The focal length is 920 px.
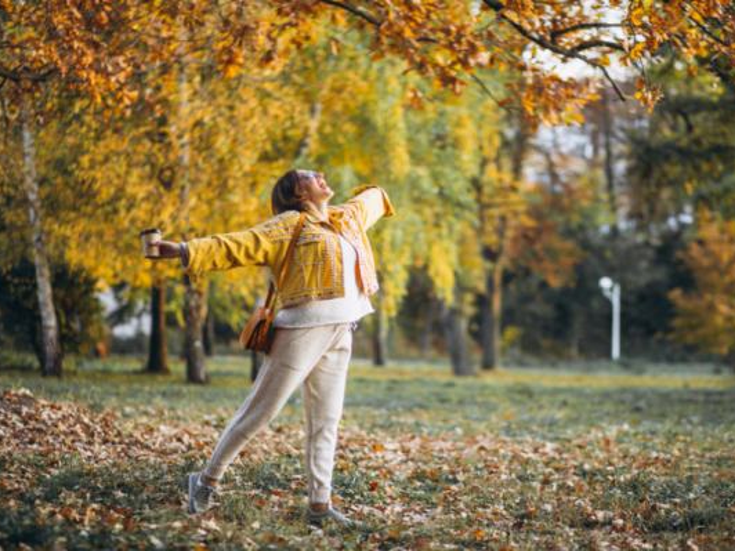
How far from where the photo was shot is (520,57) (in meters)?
9.60

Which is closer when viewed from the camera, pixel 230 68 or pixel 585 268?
pixel 230 68

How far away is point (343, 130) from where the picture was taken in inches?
772

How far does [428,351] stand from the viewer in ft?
156

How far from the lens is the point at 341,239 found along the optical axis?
602cm

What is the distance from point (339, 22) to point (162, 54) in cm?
208

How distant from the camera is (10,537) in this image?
506 centimetres

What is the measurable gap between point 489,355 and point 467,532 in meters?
28.0

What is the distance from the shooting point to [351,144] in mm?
20014

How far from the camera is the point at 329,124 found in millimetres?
19338

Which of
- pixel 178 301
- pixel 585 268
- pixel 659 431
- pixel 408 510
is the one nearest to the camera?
pixel 408 510

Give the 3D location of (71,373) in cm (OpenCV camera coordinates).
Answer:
(-585, 194, 1814)

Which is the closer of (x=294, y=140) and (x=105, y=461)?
(x=105, y=461)

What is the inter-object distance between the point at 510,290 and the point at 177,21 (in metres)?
37.4

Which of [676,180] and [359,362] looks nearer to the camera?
[676,180]

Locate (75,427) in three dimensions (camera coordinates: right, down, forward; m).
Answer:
(-2.88, 1.50, 9.05)

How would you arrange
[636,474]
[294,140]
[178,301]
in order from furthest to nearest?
[178,301], [294,140], [636,474]

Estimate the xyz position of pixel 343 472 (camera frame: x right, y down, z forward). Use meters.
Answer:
(-0.22, 1.76, 8.20)

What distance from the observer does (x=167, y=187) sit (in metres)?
16.3

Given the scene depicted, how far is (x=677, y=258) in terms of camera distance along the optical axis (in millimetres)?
44927

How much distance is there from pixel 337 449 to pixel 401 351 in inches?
1541

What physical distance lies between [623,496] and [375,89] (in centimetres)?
1310

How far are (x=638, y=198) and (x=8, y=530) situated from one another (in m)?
23.3
